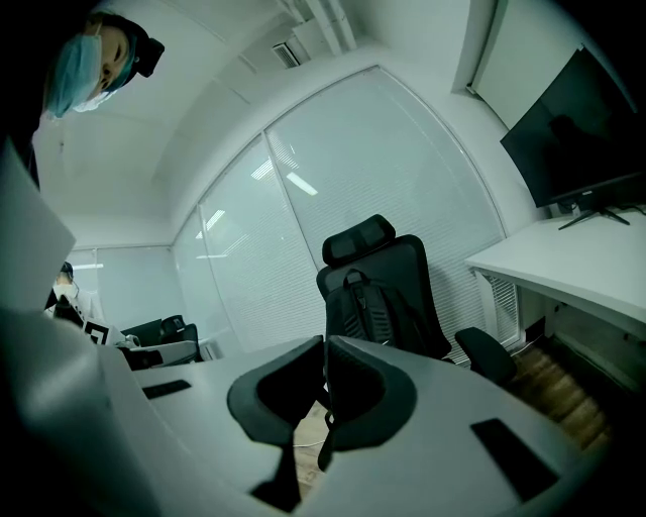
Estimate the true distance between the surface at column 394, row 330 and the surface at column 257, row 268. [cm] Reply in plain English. Best guess: 109.4 centimetres.
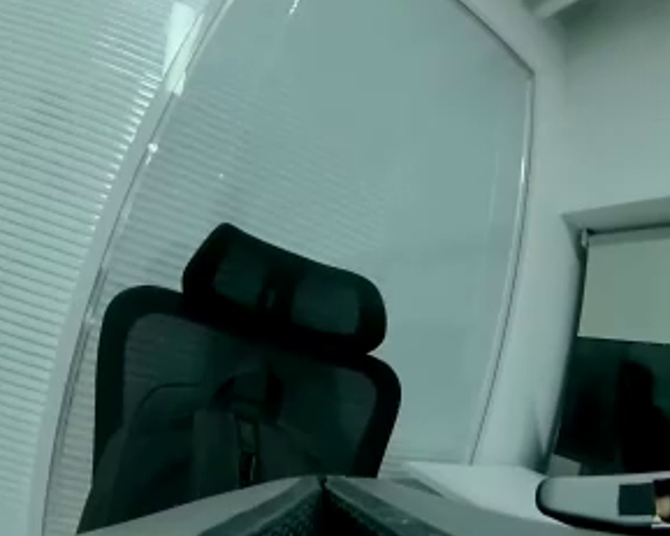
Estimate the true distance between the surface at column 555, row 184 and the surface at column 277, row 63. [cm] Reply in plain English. Best guess: 125.8 centimetres.
